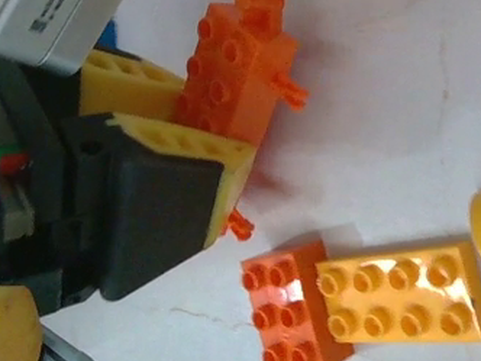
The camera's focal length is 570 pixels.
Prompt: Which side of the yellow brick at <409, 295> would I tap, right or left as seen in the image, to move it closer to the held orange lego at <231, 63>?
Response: Right

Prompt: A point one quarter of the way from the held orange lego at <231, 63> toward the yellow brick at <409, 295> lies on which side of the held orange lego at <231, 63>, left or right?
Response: Right

